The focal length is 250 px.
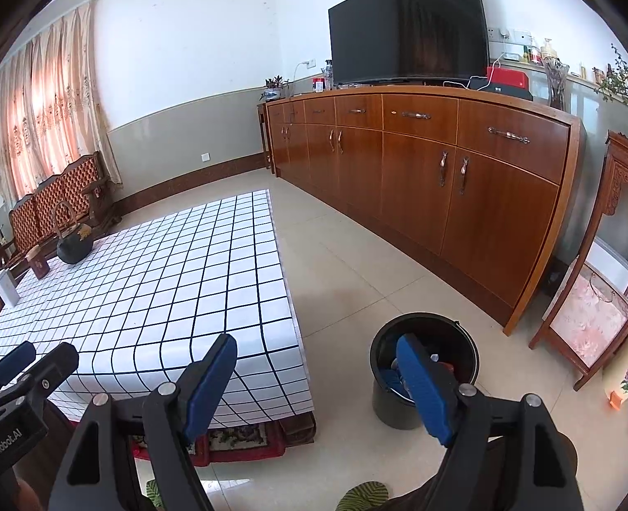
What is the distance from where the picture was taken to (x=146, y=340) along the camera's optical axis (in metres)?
0.279

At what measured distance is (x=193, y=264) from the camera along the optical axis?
0.421 meters

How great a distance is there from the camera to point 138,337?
0.927 feet

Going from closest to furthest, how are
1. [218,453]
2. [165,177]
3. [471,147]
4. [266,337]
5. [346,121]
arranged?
[266,337] → [218,453] → [471,147] → [346,121] → [165,177]

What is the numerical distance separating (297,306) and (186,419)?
0.899 meters

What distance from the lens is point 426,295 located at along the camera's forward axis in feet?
3.066

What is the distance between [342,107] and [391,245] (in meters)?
0.781

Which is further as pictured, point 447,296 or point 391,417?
point 447,296

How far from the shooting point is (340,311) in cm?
91.1

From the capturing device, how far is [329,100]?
4.079ft

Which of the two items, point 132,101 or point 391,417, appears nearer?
point 391,417

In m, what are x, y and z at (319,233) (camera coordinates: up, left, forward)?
(0.126, -0.030, 1.414)

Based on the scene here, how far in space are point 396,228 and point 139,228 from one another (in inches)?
41.93

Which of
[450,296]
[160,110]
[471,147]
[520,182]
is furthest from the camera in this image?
[160,110]

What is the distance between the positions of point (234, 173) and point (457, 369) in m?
2.857

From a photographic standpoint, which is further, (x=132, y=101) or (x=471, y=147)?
(x=132, y=101)

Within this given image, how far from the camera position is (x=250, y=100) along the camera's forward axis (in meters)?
2.383

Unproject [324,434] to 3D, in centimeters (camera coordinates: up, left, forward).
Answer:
(-46.0, -2.8, 53.5)

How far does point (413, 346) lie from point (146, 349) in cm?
32.4

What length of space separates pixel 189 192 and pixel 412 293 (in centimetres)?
245.0

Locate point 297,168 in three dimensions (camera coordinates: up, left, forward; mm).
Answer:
(699, 129, 1953)

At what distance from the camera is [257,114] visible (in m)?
2.496

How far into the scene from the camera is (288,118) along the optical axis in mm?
1780
